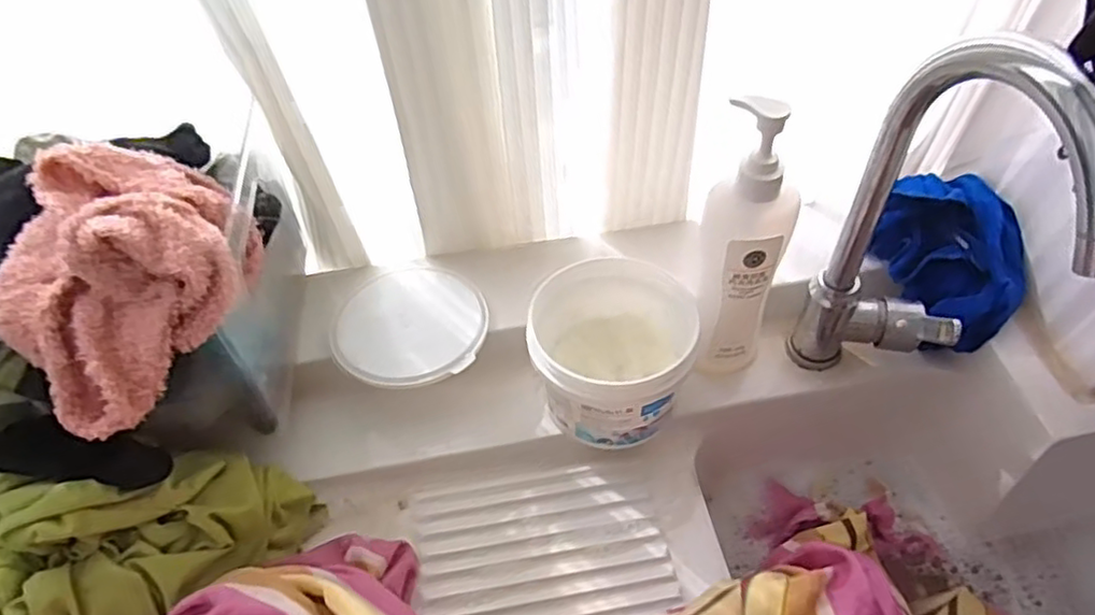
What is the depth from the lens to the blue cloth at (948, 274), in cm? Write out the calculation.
Opposite edges: (890, 189), (1018, 309)
Real span parallel to the image plane ≈ 15.4 cm
Span in pixels = √((1018 − 890)² + (309 − 189)²) = 175 px
Focal length ≈ 690 px
Distance from the camera = focal length × real span ÷ span in pixels = 690 × 15.4 ÷ 175 = 60.7 cm
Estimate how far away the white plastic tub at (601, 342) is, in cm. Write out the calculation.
Opposite edges: (612, 257), (612, 449)
Real span parallel to the image plane ≈ 15.4 cm
Span in pixels = 449 − 257 = 192 px
Distance from the camera = focal length × real span ÷ span in pixels = 690 × 15.4 ÷ 192 = 55.3 cm
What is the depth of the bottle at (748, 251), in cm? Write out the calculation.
Opposite edges: (780, 100), (711, 373)
Real span parallel to the image plane ≈ 20.9 cm
Span in pixels = √((780 − 711)² + (373 − 100)²) = 282 px
Distance from the camera = focal length × real span ÷ span in pixels = 690 × 20.9 ÷ 282 = 51.1 cm
